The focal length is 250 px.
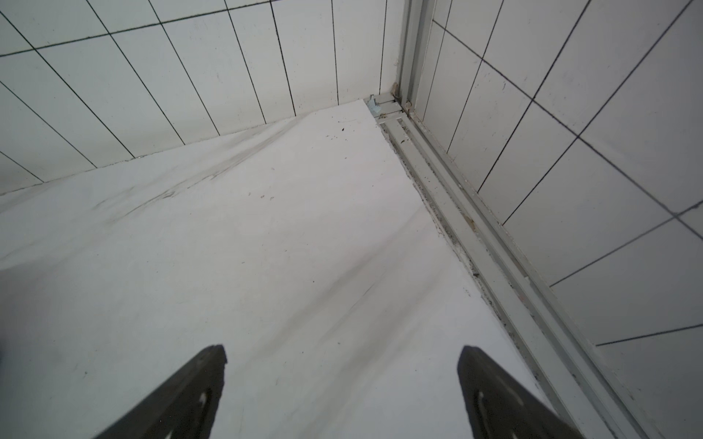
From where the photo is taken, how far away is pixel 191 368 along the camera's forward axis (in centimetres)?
7.9

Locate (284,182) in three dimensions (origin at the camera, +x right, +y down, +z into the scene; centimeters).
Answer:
(-7.6, -4.6, 32.3)

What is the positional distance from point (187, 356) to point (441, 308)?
0.759 feet

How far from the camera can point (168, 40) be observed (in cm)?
30.5

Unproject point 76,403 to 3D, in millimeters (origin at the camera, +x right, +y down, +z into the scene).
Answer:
(-220, 142, 203)

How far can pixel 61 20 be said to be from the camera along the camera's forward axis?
10.38 inches

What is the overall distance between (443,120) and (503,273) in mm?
224

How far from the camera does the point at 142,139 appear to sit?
1.220 feet

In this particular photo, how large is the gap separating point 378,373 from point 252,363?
10.7 cm

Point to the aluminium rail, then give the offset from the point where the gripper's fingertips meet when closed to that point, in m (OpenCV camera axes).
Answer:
[475, 235], offset (0.145, -0.035, 0.174)

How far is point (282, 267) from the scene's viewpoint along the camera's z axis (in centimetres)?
25.8

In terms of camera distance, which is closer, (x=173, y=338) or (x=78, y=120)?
(x=173, y=338)

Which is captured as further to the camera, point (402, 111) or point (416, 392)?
point (402, 111)

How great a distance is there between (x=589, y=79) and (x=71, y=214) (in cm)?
57.7

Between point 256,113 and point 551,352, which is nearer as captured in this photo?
point 551,352

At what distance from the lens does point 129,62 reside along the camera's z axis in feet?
1.004

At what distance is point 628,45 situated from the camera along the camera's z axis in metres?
0.182

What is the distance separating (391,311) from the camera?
228 millimetres
